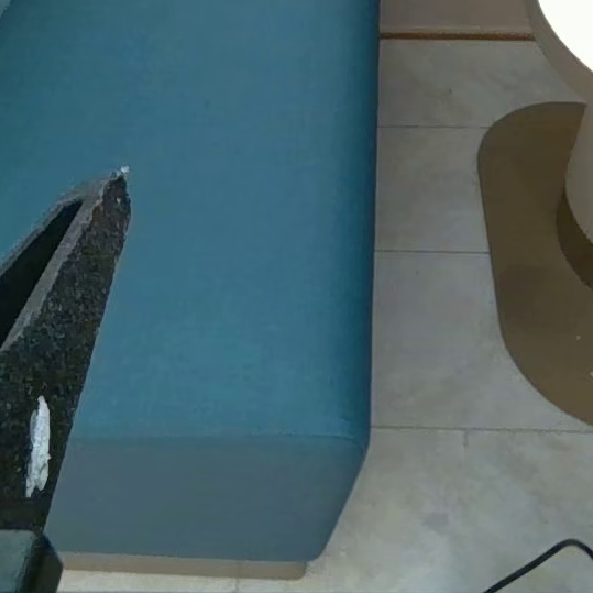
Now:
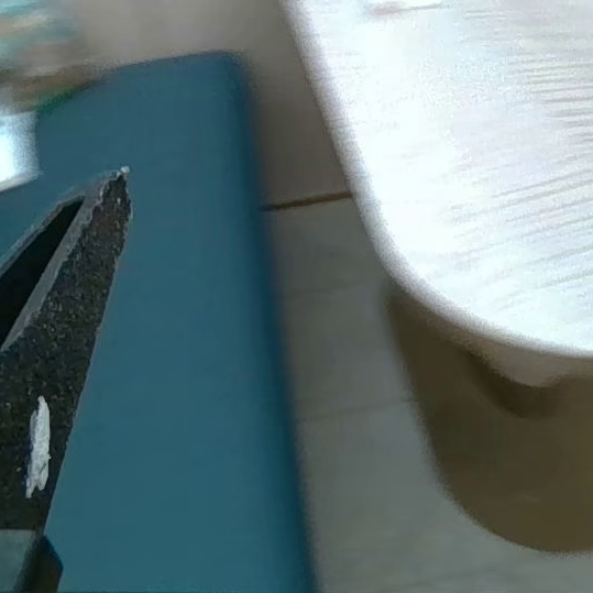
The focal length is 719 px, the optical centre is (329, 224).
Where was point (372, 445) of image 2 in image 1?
[438, 289]
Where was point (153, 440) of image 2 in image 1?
[222, 215]
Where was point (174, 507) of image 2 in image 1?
[234, 283]
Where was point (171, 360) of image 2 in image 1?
[253, 141]
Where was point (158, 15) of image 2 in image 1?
out of view
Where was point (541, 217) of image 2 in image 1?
out of view
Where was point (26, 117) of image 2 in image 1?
out of view
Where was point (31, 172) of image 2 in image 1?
out of view
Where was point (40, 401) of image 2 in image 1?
on the gripper
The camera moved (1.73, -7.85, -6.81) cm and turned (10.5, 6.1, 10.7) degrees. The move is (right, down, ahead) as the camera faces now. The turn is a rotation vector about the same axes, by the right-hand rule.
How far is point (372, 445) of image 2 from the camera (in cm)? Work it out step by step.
Same point in image 1: (438, 289)
Lens distortion: small
Corrected for the turn = (438, 289) rotated by (-10.5, -6.1, -10.7) degrees = (386, 408)
Shift in y = 408 - 445 = -37 px
Pixels from centre = 408 - 224 = 184 px
Depth = (focal length * move down - pixels from centre * move ahead) / shift = (719 * (-7.85) - 184 * (-6.81)) / (-37) = (-5644.15 - (-1253.04)) / (-37) = -4391.11 / (-37) = 118.7 cm
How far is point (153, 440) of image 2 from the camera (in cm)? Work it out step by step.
Same point in image 1: (222, 215)
Lens distortion: small
Corrected for the turn = (222, 215) rotated by (-10.5, -6.1, -10.7) degrees = (153, 377)
Shift in y = 377 - 440 = -63 px
Pixels from centre = 377 - 224 = 153 px
Depth = (focal length * move down - pixels from centre * move ahead) / shift = (719 * (-7.85) - 153 * (-6.81)) / (-63) = (-5644.15 - (-1041.93)) / (-63) = -4602.22 / (-63) = 73.1 cm
